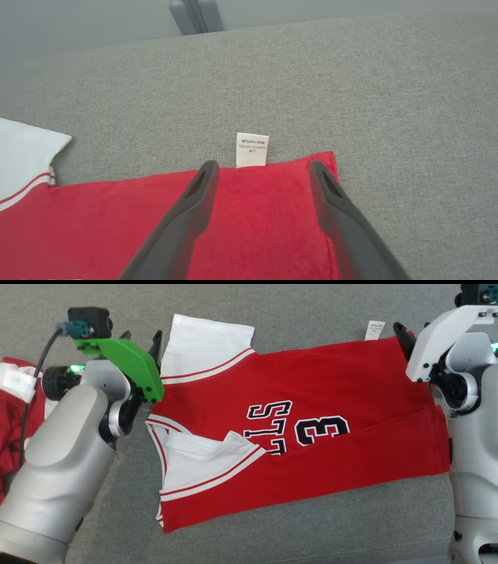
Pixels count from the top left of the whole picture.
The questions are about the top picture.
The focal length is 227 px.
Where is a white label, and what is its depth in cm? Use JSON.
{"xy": [251, 150], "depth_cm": 19.4}
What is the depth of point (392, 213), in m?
0.180
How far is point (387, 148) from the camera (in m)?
0.200
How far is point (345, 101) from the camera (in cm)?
22.2
